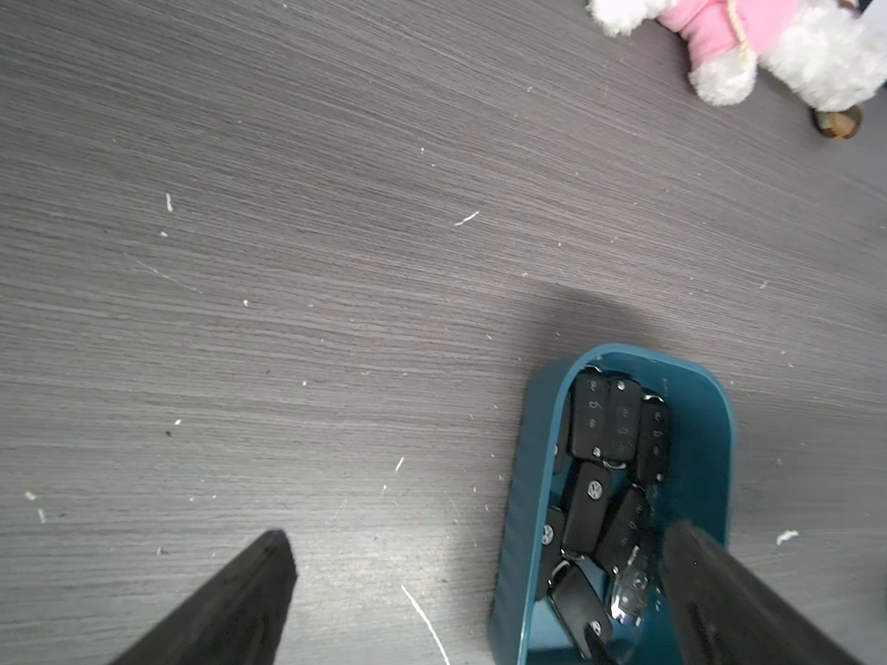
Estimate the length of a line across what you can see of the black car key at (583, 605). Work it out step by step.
Actual span ≈ 3.3 cm
Edges: (559, 621), (598, 596)
Apparent span = √((598 − 559)² + (621 − 596)²) = 46 px
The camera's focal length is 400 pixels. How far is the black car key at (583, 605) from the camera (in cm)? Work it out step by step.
Distance = focal length × actual span / apparent span = 400 × 3.3 / 46 = 28.7 cm
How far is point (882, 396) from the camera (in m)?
0.502
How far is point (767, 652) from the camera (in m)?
0.065
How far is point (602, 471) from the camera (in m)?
0.307
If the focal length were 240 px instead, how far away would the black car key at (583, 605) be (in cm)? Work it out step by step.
Distance = focal length × actual span / apparent span = 240 × 3.3 / 46 = 17.2 cm
